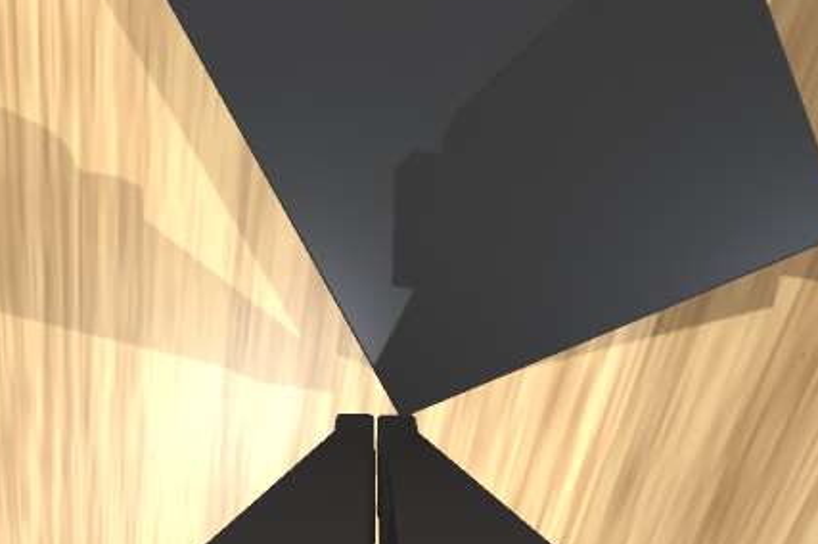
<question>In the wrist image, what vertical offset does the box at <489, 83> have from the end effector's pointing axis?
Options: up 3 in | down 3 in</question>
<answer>up 3 in</answer>
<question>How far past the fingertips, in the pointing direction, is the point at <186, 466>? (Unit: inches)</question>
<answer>1 in</answer>
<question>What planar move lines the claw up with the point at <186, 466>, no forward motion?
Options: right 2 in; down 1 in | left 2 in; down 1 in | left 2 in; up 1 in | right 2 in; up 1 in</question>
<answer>left 2 in; down 1 in</answer>
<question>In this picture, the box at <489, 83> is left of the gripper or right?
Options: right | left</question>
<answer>right</answer>
